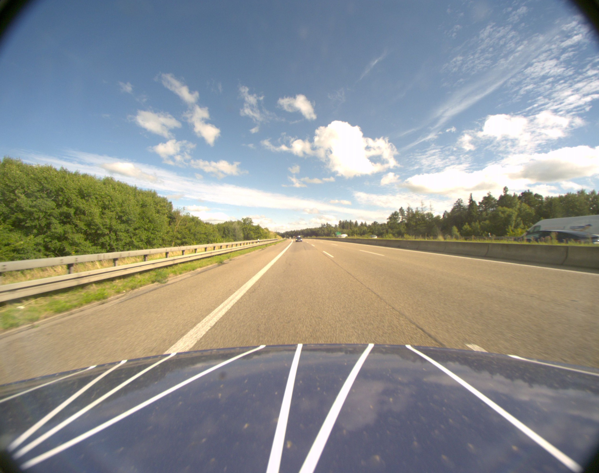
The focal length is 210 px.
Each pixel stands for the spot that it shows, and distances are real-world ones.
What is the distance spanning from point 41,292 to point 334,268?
9.26m

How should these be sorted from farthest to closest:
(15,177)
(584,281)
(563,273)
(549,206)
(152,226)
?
(549,206) → (152,226) → (15,177) → (563,273) → (584,281)

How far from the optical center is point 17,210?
18041 millimetres

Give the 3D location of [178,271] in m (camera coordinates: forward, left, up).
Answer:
(9.48, 5.52, -1.46)

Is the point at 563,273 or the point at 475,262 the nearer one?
the point at 563,273

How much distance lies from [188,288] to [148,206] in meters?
28.0

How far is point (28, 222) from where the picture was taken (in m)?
18.9

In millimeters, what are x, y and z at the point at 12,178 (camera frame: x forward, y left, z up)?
(18036, 24708, 5168)

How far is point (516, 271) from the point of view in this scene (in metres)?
8.32

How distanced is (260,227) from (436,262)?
56.5 m

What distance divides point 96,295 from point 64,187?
23.4m

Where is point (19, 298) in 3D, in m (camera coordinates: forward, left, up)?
(4.26, 5.68, -1.20)

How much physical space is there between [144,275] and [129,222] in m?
21.9

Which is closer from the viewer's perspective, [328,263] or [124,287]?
[124,287]

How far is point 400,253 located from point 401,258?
159 inches

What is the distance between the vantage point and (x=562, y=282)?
21.1 ft

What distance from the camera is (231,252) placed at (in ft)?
56.2

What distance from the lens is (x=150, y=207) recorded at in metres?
26.3

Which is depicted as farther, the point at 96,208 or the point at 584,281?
the point at 96,208

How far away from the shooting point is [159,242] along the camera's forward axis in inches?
1118

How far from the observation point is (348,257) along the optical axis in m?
14.8

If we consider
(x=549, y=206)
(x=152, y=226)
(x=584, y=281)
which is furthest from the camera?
(x=549, y=206)

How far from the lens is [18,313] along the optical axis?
435 cm
